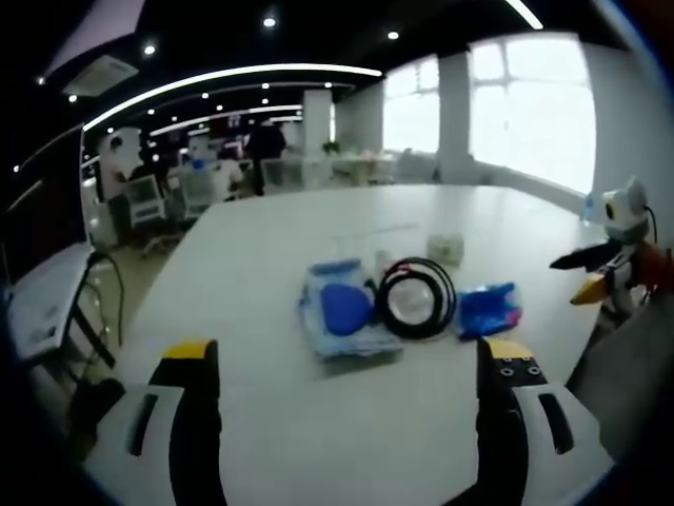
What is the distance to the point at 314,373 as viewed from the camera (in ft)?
0.74

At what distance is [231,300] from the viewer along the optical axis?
1.097 feet

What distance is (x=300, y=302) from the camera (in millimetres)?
329

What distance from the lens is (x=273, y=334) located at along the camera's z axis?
0.908ft

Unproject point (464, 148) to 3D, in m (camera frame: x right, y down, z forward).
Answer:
(1.596, -1.325, 2.472)

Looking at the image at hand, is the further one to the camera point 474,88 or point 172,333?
point 474,88

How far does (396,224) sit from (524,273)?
39.9 cm

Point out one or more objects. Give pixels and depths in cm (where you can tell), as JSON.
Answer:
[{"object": "coiled black cable", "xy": [416, 299]}, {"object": "smaller table", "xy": [42, 300]}, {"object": "white table", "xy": [263, 253], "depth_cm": 49.2}, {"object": "blue packet", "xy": [488, 309], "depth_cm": 28.6}]

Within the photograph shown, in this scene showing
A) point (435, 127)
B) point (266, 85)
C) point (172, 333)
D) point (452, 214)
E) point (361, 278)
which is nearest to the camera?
point (172, 333)

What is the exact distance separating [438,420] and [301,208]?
783 millimetres

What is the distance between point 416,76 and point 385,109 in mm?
1167

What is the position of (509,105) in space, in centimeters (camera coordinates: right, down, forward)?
(184.8, -159.5, 162.4)

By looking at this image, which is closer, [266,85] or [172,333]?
[172,333]

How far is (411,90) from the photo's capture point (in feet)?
10.37

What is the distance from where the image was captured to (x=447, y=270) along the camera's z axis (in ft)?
1.38

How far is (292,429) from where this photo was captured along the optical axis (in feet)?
0.52

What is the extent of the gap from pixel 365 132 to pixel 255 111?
3.13 metres

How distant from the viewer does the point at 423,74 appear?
2.74m
